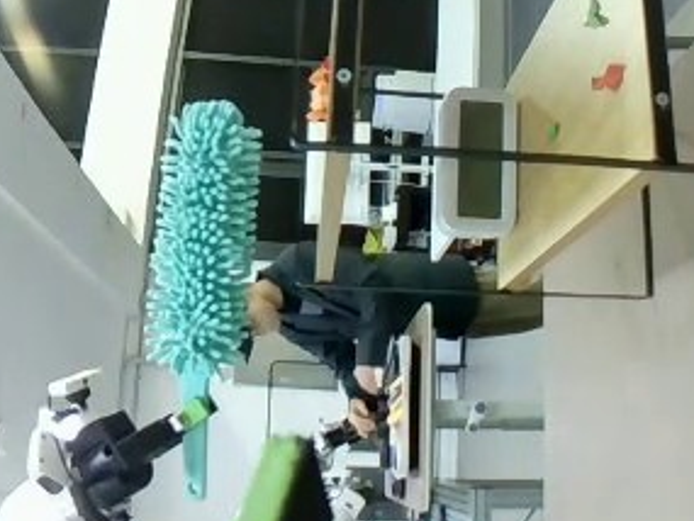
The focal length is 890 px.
The range from the camera to pixel x=583, y=422 is 1.13 m.
Between pixel x=471, y=497 and pixel x=478, y=62, the greater distance from the camera belongs to pixel x=471, y=497.
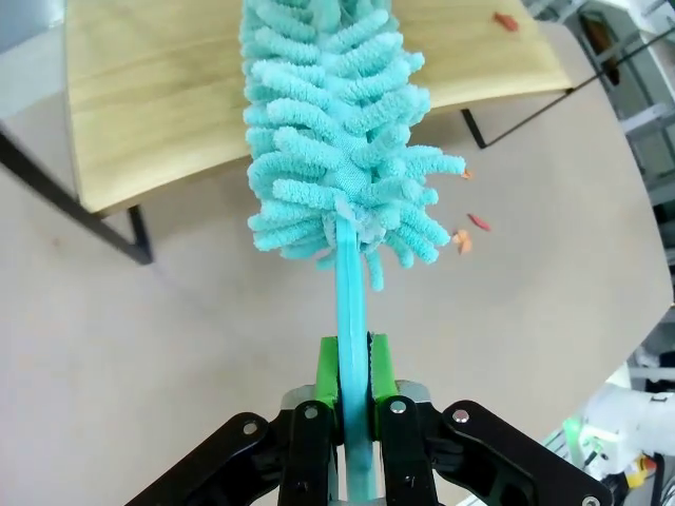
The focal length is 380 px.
The range from the camera to pixel x=21, y=264 is 0.27 m.
Between pixel x=161, y=389 and pixel x=70, y=40, the greater distance from the camera belongs to pixel x=161, y=389.
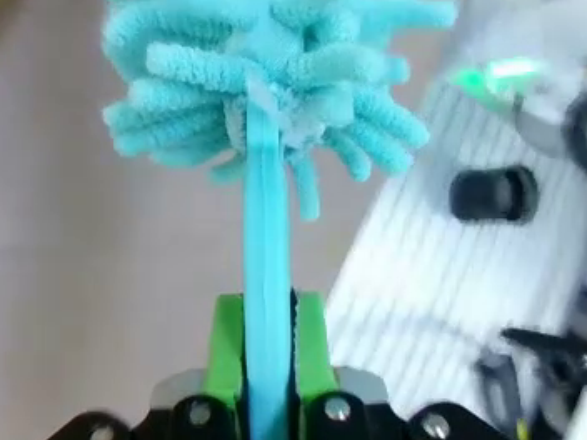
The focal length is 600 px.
The range from the camera to pixel x=92, y=364 is 0.51 m.
Between pixel x=526, y=380 and pixel x=55, y=299, the greater distance from the camera belongs to pixel x=526, y=380.
